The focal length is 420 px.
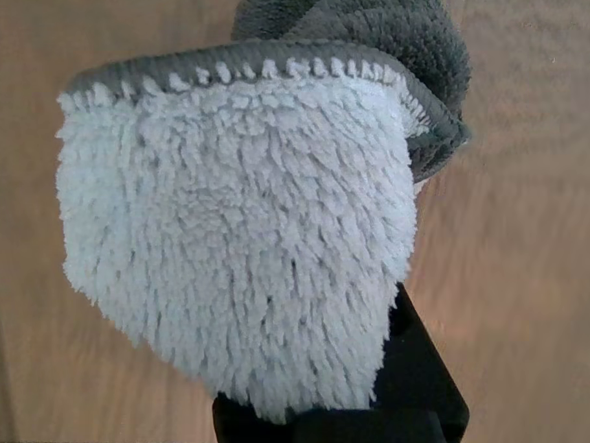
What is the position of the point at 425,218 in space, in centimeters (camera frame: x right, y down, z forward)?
(6.5, -0.1, 21.4)

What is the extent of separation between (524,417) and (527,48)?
206mm

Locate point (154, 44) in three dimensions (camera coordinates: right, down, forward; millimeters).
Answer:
(-65, -81, 192)

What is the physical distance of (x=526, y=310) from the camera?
0.741ft

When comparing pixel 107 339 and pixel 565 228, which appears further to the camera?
pixel 107 339

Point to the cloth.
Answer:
(235, 247)

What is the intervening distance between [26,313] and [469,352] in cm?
26.8

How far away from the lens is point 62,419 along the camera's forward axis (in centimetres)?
28.9

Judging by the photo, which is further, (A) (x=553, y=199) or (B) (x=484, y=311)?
(B) (x=484, y=311)

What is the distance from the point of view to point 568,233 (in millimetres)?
208

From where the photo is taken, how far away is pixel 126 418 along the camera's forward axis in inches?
11.11

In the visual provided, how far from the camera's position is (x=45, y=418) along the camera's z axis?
0.953 ft

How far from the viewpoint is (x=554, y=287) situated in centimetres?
22.0

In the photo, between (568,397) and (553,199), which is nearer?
(553,199)

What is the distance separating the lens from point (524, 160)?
0.648ft

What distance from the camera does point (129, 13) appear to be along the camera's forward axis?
0.19 metres

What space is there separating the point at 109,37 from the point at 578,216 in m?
0.24
